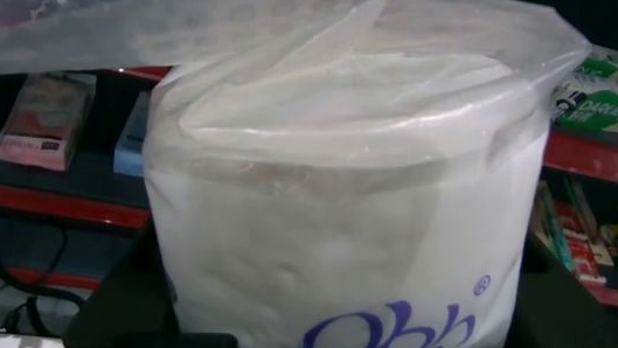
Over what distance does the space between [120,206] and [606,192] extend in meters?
1.192

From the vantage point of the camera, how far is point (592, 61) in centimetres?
42.6

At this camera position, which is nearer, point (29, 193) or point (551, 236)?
point (29, 193)

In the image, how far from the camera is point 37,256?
940mm

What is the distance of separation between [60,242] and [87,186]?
40.6cm

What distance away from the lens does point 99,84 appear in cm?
76.2

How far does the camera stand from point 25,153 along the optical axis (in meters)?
0.646

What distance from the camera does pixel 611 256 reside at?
0.935 m

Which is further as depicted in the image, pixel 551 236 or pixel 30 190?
pixel 551 236

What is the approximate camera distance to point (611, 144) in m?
0.450

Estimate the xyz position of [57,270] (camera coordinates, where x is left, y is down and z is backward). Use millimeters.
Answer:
(643, 247, -944)

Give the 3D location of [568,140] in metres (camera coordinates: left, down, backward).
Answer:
(-0.289, -0.037, -0.433)

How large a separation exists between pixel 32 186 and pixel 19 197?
3.4cm

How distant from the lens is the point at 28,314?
0.920 metres

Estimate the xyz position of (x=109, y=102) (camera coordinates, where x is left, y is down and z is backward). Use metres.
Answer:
(0.409, -0.147, -0.756)

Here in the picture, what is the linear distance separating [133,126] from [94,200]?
15.4 centimetres

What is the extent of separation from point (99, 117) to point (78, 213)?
0.196 m

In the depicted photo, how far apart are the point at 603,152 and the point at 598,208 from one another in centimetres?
69.9

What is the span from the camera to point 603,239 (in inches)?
37.56

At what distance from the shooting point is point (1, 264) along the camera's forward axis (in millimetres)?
914
